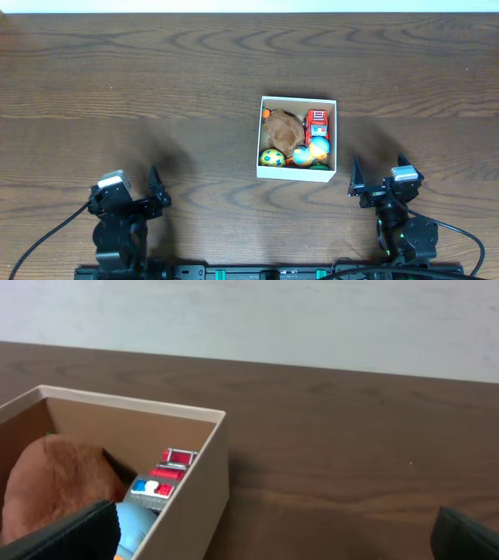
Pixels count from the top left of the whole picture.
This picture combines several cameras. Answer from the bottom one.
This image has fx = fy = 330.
d_depth(the pale wall located at (x=354, y=291), the container located at (x=193, y=494)) (millimetres) = 282
depth to the plush located at (x=56, y=487) (millimetres) = 239
point (x=343, y=414) vs point (x=430, y=498) closest = point (x=430, y=498)
sensor-to-point (x=368, y=536) distance (millimetres) = 291
dist the container located at (x=193, y=494) to the pale wall located at (x=354, y=291) (millimetres) = 431
closer: point (x=362, y=387) or point (x=391, y=424) = point (x=391, y=424)
